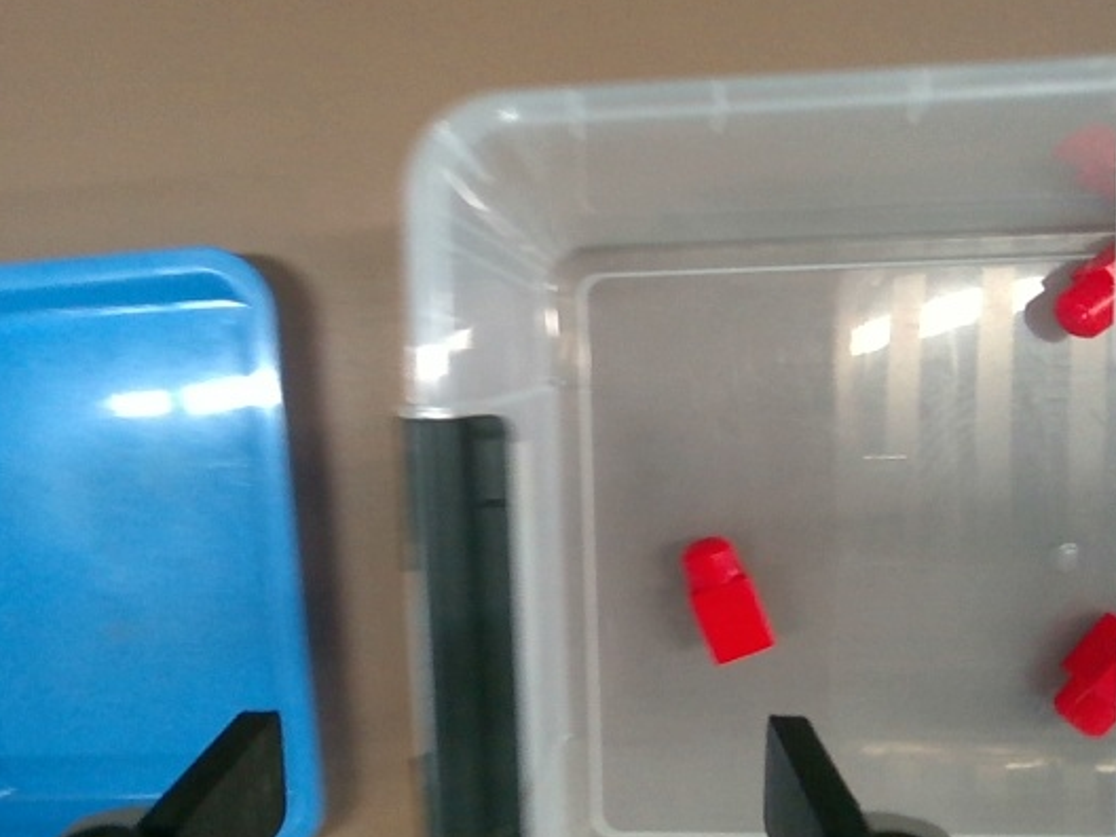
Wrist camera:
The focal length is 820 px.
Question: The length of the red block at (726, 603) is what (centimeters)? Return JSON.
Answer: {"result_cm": 6.1}

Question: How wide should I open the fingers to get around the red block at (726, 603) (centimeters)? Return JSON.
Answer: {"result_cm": 3.1}

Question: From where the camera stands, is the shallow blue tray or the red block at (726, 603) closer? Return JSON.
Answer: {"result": "red block"}

